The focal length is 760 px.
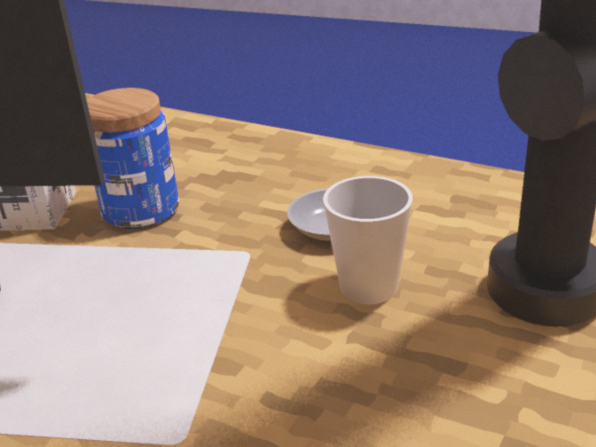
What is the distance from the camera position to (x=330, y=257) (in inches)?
27.27

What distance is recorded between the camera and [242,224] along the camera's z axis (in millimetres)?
750

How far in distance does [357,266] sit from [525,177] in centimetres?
14.7

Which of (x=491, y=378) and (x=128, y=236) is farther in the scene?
(x=128, y=236)

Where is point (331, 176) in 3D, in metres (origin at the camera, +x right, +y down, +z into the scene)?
(0.036, -0.051, 0.823)

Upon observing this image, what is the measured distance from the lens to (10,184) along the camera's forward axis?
1.747 feet

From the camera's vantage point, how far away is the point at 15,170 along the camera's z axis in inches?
20.71

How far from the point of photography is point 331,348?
58.9 cm

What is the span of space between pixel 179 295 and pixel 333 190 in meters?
0.163

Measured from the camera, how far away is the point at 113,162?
710 millimetres

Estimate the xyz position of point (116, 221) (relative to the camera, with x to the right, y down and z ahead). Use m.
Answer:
(-0.177, -0.002, 0.748)

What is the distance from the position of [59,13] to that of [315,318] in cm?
30.2

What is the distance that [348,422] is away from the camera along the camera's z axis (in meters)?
0.523

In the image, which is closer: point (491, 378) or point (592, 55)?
point (592, 55)

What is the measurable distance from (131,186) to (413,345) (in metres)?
0.311

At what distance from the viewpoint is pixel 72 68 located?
482 millimetres

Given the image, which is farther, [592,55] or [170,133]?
[170,133]

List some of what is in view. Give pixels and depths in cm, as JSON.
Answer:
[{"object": "cup", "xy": [368, 240], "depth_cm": 58.7}, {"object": "jar", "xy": [133, 158], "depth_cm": 71.0}]
